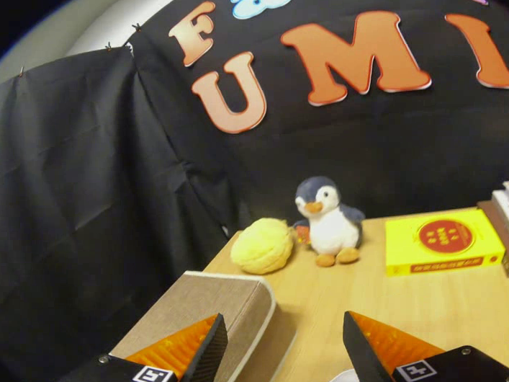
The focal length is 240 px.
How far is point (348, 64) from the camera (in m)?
0.497
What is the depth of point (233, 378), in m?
0.239
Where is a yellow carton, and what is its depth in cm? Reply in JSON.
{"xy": [443, 241], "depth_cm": 41.9}
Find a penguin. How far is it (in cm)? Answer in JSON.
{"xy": [327, 221], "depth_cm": 52.5}
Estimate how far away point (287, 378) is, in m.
0.307
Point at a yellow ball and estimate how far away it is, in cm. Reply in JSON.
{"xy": [263, 245], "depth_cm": 55.5}
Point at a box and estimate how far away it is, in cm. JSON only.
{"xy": [214, 306], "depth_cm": 30.3}
